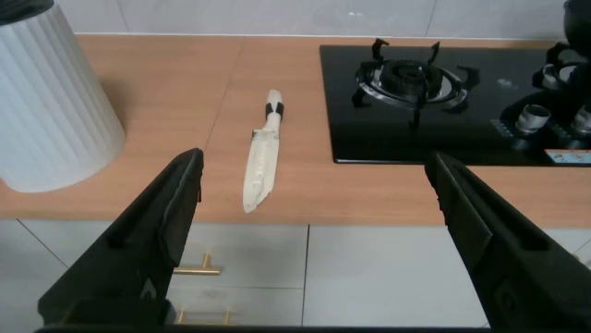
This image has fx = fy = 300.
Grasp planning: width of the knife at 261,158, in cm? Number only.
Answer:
4.1
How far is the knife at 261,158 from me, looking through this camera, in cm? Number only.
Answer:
41.4
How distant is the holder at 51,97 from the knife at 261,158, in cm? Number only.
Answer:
25.1
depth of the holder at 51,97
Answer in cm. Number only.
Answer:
33.8
